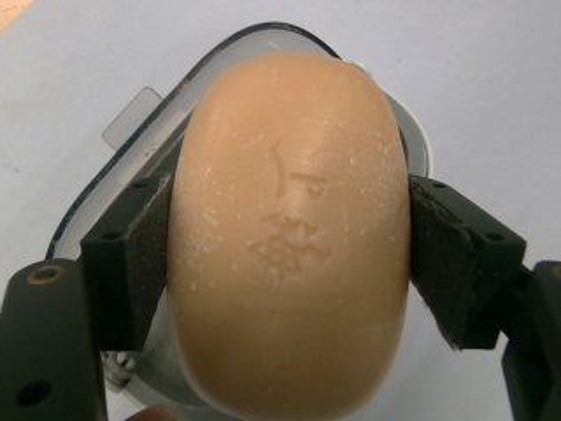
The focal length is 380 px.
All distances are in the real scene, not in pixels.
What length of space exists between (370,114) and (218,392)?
0.224 ft

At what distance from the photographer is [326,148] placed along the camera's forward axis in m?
0.08

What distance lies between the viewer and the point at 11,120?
167 millimetres

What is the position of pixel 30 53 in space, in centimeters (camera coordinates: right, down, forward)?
(-11.8, -7.4, 17.3)

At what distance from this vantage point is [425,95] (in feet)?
0.60

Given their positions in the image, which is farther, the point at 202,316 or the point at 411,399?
the point at 411,399

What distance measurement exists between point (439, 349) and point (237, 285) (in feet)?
0.42

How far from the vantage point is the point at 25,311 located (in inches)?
2.34

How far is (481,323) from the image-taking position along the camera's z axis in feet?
0.25

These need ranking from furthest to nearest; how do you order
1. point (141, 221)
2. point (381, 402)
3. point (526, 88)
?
point (526, 88) → point (381, 402) → point (141, 221)

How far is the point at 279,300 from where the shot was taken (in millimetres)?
75

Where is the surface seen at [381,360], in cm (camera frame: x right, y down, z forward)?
(2.2, 3.2, 8.3)

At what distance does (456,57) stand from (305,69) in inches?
5.28

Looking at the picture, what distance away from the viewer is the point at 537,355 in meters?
0.07

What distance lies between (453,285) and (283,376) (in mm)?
40

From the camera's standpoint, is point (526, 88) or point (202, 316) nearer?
point (202, 316)

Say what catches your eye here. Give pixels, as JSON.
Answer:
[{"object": "white soap dish", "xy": [107, 195]}]

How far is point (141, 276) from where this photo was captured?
7.6cm
